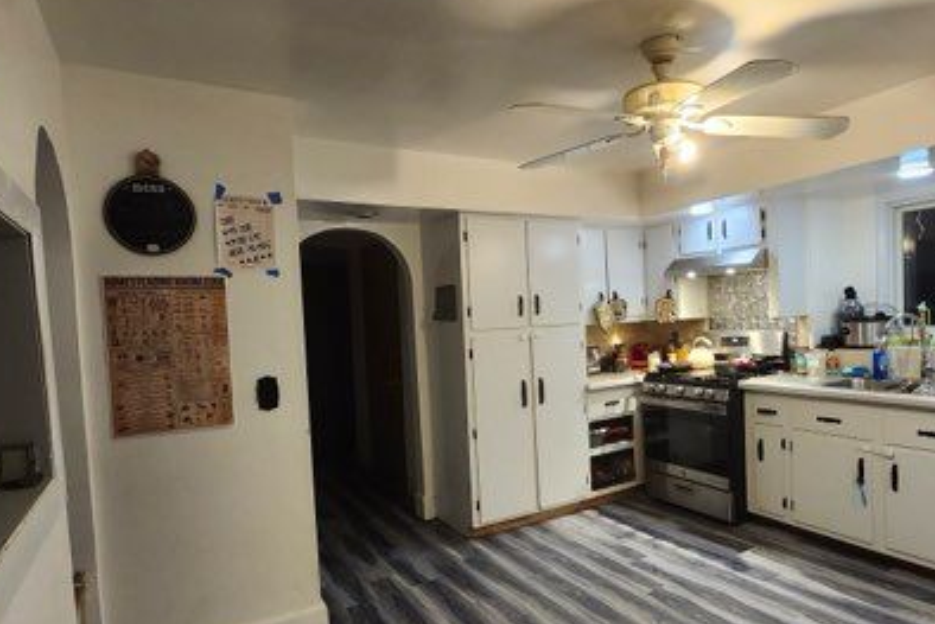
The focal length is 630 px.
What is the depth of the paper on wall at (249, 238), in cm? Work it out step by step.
Edge pixels: (236, 194), (236, 273)
True span ≈ 32.2 cm
Apparent span = 273 - 194 = 79 px
Distance from the camera = focal length · true span / apparent span = 630 · 32.2 / 79 = 256.8 cm
